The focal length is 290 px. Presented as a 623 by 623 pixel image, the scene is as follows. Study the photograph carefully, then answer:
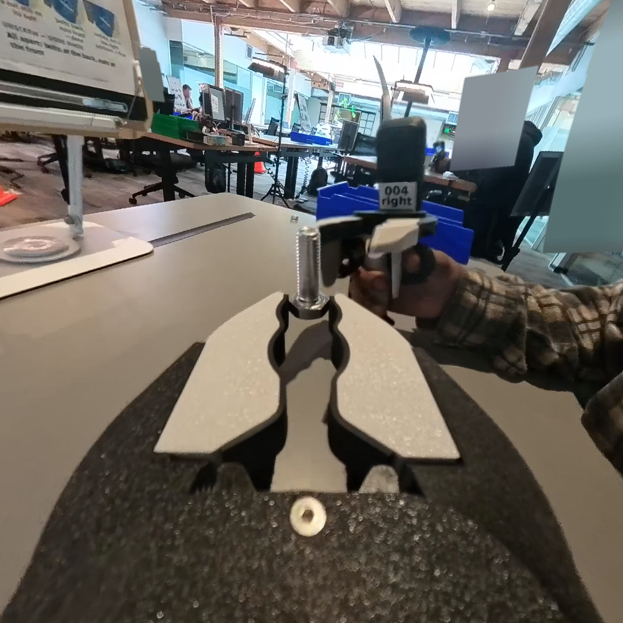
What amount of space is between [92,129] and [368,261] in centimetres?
35.0

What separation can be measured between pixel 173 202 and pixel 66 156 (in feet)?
2.376

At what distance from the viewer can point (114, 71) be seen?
352mm

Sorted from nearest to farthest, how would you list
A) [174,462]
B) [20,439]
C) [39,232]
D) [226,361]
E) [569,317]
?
[174,462] < [226,361] < [20,439] < [569,317] < [39,232]

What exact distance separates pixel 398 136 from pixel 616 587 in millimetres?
354

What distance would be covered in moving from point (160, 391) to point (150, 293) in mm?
304

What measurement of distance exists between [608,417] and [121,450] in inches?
14.51

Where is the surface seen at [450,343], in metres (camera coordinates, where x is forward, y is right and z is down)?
(0.337, 0.162, 0.038)

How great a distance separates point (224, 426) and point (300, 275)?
0.070 m

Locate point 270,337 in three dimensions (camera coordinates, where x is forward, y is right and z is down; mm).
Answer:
(97, -14, 9)

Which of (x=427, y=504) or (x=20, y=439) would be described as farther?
(x=20, y=439)

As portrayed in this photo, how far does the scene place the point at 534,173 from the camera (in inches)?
55.80

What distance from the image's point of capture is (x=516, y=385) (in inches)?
12.29

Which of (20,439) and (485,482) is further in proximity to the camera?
(20,439)

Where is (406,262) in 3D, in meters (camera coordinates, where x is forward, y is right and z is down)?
(0.249, 0.081, -0.041)

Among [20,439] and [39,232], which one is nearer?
[20,439]

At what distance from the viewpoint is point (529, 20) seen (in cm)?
496.5

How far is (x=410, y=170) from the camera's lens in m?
0.284

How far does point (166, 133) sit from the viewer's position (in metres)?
2.141

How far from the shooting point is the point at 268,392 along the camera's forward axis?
0.252 ft

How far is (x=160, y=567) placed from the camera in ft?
0.138

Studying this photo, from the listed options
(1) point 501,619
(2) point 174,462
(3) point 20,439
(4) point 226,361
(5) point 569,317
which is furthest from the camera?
(5) point 569,317

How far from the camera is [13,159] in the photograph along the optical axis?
11.496ft
